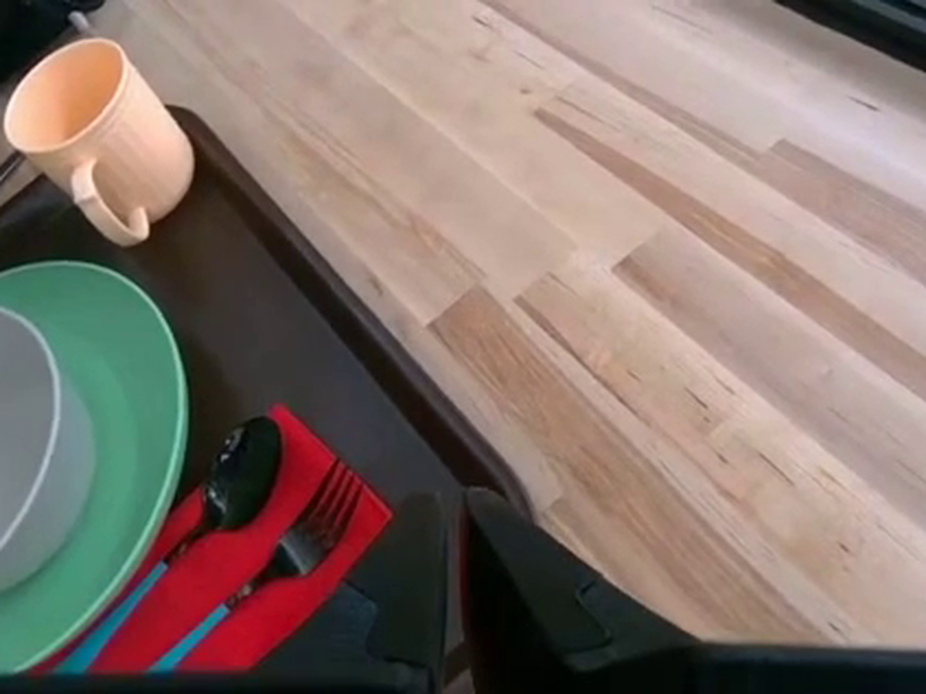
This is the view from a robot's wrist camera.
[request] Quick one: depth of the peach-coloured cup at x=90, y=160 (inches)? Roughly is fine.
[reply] 16in.
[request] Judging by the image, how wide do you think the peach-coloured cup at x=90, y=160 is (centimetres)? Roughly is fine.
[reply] 8cm.
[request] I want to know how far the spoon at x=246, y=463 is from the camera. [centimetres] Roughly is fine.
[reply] 35cm.
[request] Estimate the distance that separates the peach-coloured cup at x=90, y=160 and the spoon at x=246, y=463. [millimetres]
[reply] 203mm.
